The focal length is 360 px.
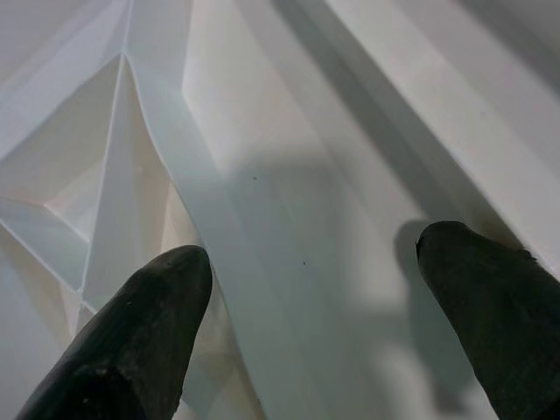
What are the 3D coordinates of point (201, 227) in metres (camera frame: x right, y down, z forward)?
(-0.028, 0.006, 0.121)

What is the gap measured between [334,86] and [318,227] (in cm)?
4.9

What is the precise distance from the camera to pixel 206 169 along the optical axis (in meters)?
0.134

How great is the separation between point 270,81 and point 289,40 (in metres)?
0.016

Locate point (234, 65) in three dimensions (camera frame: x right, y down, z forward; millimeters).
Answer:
(-20, -58, 140)

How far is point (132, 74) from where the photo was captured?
0.128 m

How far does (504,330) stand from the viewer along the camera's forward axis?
0.214 ft

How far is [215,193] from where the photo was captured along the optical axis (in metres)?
0.131

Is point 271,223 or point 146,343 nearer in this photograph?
point 146,343

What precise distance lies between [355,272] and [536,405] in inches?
2.43

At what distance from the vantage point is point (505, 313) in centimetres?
6.5

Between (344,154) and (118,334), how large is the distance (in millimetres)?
86

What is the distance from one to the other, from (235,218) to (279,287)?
3.0 cm

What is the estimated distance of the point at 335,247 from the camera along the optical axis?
0.390 ft

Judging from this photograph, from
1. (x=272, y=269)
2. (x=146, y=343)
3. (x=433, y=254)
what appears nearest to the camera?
(x=146, y=343)

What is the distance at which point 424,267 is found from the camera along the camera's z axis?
0.096 meters

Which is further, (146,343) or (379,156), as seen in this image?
(379,156)

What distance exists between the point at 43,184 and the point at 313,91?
4.66 inches

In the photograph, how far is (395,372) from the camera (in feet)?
0.352

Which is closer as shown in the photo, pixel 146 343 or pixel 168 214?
pixel 146 343

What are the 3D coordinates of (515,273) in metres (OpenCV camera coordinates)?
(0.044, 0.012, 0.066)

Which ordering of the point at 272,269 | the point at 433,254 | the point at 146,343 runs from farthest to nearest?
the point at 272,269 → the point at 433,254 → the point at 146,343

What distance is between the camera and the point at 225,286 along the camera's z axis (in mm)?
113
